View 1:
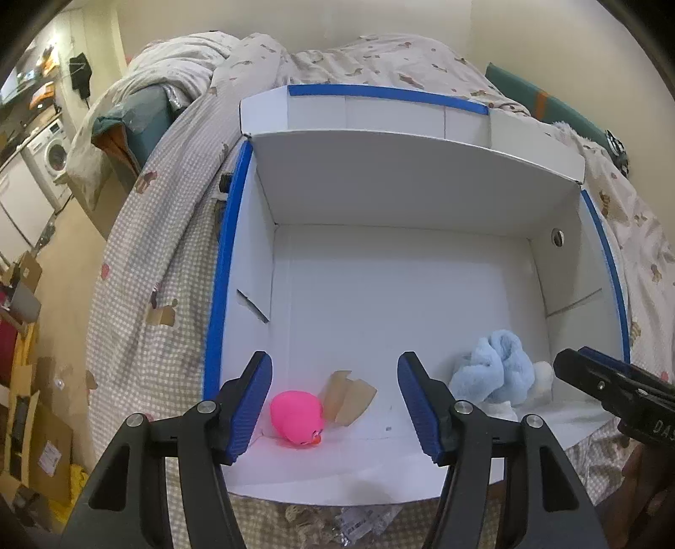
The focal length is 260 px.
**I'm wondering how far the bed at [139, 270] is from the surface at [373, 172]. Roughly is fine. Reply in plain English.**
The distance is about 30 cm.

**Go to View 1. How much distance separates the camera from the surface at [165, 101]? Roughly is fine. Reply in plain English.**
35 cm, roughly.

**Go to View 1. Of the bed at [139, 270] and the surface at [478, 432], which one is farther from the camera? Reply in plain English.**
The bed at [139, 270] is further.

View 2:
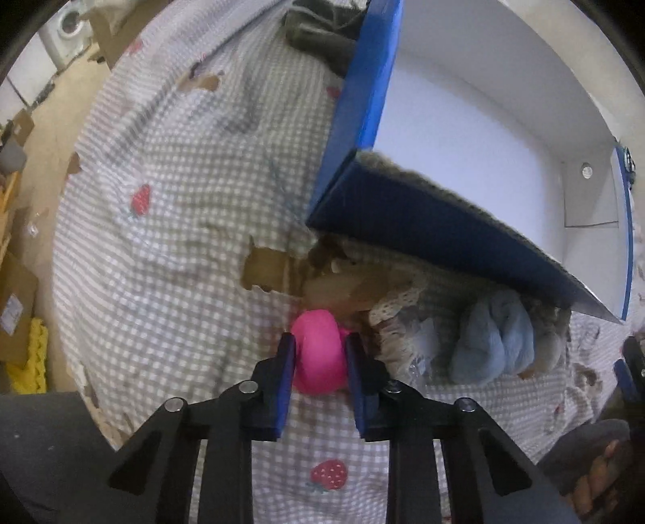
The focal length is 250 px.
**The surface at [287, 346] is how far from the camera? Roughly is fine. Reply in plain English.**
About 11 cm from the camera.

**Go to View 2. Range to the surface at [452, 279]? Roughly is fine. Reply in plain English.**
I'd estimate 17 cm.

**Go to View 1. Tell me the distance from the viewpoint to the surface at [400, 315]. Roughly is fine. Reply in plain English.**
Maybe 25 cm.

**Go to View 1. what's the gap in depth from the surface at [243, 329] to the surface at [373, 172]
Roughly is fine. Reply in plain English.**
I'd say 4 cm.

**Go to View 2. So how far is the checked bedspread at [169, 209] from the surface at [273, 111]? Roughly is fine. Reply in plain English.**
Around 12 cm.

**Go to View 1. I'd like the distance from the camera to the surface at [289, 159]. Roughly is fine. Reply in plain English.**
19 cm or so.

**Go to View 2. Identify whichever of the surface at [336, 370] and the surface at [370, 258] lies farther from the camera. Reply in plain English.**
The surface at [370, 258] is farther.

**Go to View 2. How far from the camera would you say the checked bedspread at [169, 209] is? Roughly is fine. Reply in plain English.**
I'd estimate 14 cm.

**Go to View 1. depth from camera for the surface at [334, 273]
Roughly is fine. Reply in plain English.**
I'd say 26 cm.

